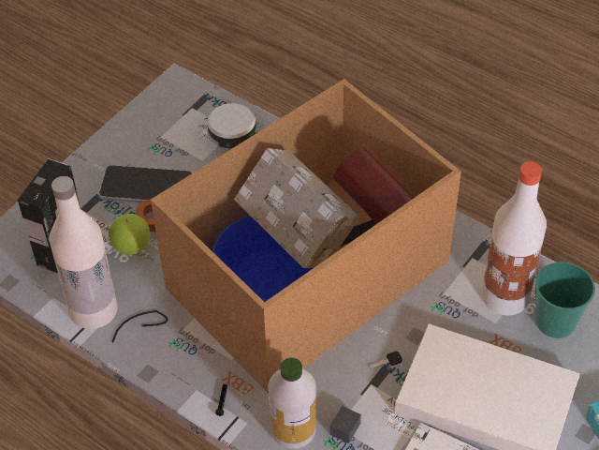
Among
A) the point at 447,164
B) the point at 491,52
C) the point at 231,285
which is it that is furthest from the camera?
the point at 491,52

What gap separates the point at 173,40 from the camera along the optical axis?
3.499 metres

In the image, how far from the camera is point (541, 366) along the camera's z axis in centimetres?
181.8

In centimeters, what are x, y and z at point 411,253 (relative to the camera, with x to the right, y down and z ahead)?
(17.1, 4.4, 187.2)

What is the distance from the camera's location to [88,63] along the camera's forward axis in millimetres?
3445

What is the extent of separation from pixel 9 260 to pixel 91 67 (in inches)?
60.05

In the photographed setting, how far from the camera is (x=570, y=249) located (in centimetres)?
300.7

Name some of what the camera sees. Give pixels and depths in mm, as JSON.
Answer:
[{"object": "bottle", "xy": [80, 261], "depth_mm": 1778}, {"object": "cup", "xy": [562, 293], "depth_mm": 1903}]

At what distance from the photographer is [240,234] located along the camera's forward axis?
194.3 centimetres

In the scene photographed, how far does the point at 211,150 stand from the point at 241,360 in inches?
17.81

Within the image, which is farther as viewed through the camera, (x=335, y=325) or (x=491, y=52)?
(x=491, y=52)

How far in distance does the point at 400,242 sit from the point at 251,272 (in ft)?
0.904

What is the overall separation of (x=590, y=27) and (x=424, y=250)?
6.035ft

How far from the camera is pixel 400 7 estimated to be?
140.88 inches

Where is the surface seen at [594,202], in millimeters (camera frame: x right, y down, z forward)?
(749, -56, 3100)

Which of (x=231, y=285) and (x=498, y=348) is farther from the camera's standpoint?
(x=498, y=348)

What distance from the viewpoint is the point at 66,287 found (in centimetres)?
183.8

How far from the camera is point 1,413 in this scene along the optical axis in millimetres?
2736
